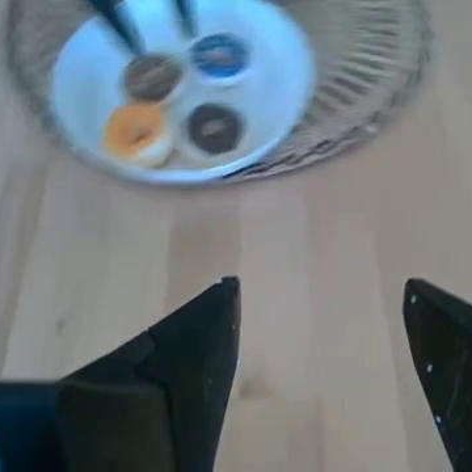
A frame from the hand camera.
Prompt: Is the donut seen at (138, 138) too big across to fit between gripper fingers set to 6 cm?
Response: no

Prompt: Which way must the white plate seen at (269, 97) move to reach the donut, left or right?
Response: left

